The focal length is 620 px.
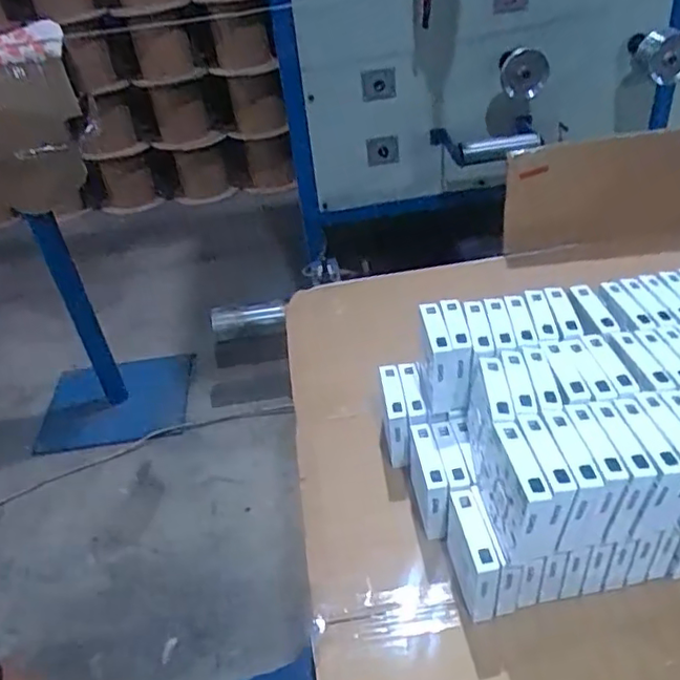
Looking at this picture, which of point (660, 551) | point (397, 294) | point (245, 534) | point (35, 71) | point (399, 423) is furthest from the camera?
point (245, 534)

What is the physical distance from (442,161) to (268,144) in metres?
1.216

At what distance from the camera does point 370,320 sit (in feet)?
3.417

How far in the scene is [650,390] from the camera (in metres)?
0.556

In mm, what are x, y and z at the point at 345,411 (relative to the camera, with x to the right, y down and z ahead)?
(8, 99, 855)

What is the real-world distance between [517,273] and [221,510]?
3.232 ft

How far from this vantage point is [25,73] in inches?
49.83

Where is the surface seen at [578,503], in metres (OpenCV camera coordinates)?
(0.189, 0.129, 0.494)

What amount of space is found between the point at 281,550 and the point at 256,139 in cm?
190.1

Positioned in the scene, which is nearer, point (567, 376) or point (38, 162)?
point (567, 376)

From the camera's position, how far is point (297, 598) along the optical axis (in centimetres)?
137.8

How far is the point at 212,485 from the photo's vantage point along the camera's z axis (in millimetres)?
1662

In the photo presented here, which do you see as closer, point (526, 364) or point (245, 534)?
point (526, 364)

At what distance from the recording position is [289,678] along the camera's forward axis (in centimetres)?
57.7

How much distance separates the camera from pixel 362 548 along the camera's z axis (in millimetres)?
697

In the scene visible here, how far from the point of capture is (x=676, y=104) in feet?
5.559

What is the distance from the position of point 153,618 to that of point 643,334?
125.0 centimetres

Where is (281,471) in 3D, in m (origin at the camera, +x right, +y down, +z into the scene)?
(-0.154, 0.348, 1.646)

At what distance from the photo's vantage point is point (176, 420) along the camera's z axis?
196.7 cm

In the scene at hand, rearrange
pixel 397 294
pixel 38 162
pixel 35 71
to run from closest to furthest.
1. pixel 397 294
2. pixel 35 71
3. pixel 38 162

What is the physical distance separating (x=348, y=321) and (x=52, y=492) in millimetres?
1160

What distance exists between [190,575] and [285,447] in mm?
407

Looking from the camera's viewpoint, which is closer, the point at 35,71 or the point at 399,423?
the point at 399,423
